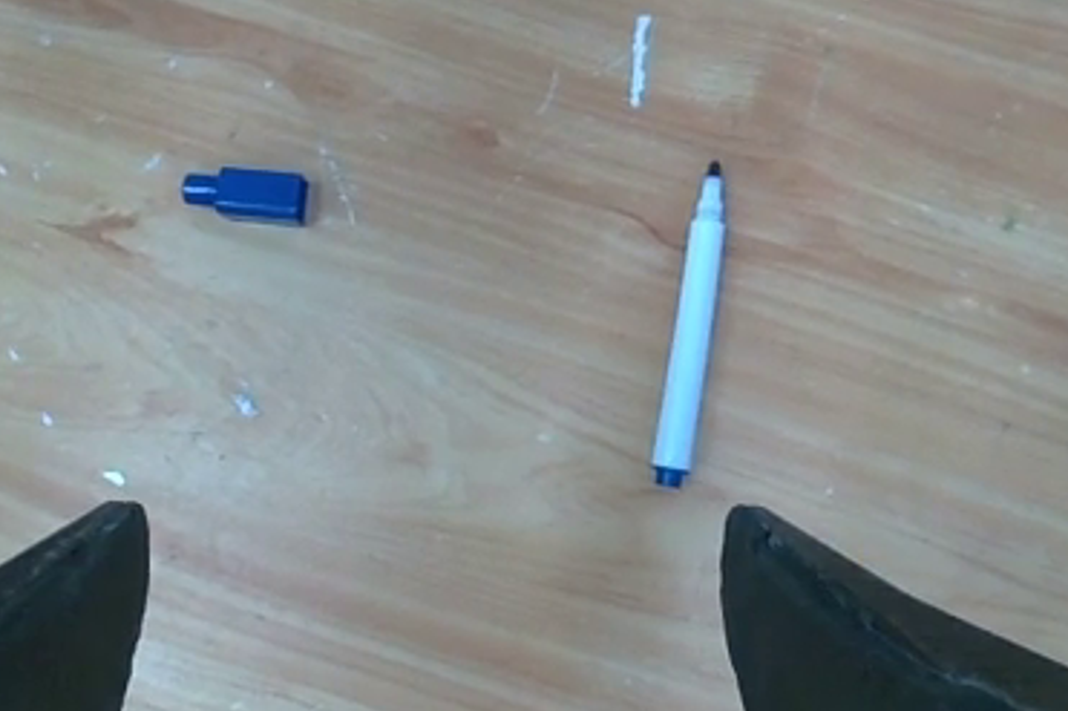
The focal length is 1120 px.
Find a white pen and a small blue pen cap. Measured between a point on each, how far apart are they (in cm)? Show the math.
White pen: at (683, 401), depth ~ 29.3 cm
Small blue pen cap: at (249, 194), depth ~ 30.5 cm
Difference in the image plane ~ 12.9 cm
Depth difference = 30.5 - 29.3 = 1.2 cm
Distance = sqrt(difference in the image plane**2 + depth difference**2) = sqrt(12.9**2 + 1.2**2) = 13.0 cm
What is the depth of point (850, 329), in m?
0.298
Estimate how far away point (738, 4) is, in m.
0.307
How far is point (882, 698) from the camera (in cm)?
9.6
